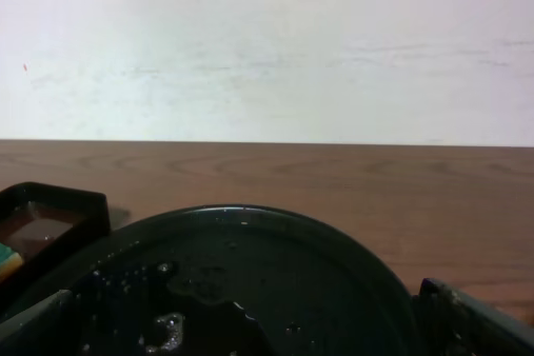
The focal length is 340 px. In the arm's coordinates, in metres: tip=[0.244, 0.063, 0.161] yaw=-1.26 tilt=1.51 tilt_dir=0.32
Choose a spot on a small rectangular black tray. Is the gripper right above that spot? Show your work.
Small rectangular black tray: pixel (78, 206)
Going straight down, the gripper lands: below the image
Error right in the image ≈ -0.233 m
Error up in the image ≈ 0.320 m
Image right, in the arm's axes = (cos(yaw), sin(yaw)) = (cos(-1.26), sin(-1.26)) = (0.306, -0.952)
Image up, in the arm's axes = (-sin(yaw), cos(yaw)) = (0.952, 0.306)
Move = error right * image right + error up * image up = -0.233 * (0.306, -0.952) + 0.320 * (0.952, 0.306) = (0.233, 0.320) m
Goal = tip + move = (0.244, 0.063) + (0.233, 0.320) = (0.477, 0.383) m
Distance to move = sqrt(0.233^2 + 0.320^2) = 0.396 m
Lined up (within 0.02 m)? 0.396 >= 0.02, so no
